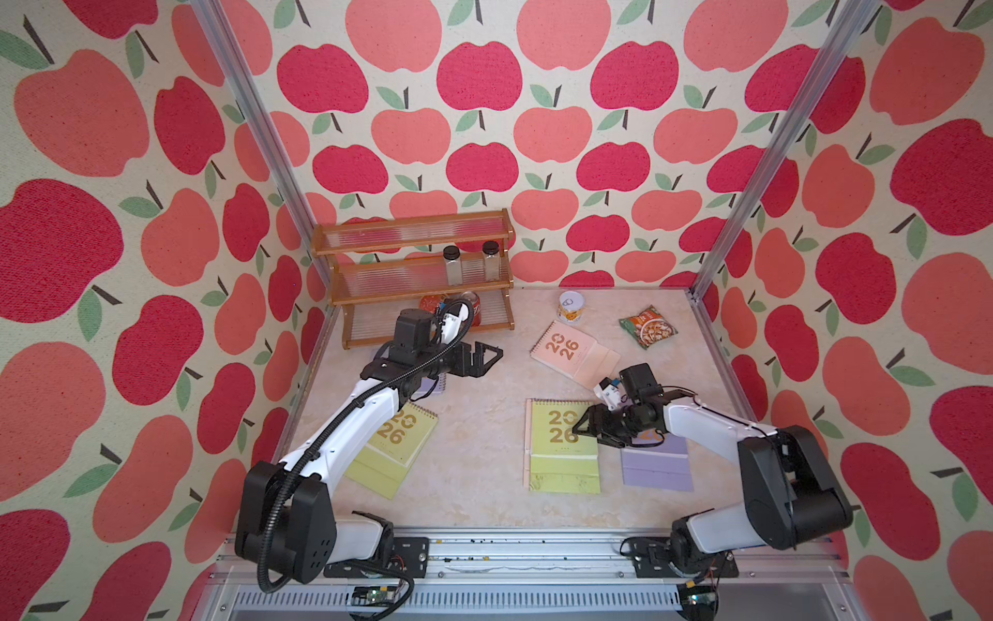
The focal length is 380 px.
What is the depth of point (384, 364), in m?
0.616
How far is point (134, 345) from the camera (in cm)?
56.9
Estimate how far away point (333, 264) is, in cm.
102.1
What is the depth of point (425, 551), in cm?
75.8
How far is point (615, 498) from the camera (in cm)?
83.2
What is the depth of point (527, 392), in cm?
99.7
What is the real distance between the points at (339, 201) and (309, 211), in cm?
9.3
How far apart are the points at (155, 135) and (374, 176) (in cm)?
44.8
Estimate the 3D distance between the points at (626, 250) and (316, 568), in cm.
107.3
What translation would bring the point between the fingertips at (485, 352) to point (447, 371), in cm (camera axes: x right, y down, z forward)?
-7.1, 3.1, -8.9
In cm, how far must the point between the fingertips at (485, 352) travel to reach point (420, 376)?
20.2
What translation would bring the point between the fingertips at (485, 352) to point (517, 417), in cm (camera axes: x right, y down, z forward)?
7.7, 17.4, 14.0
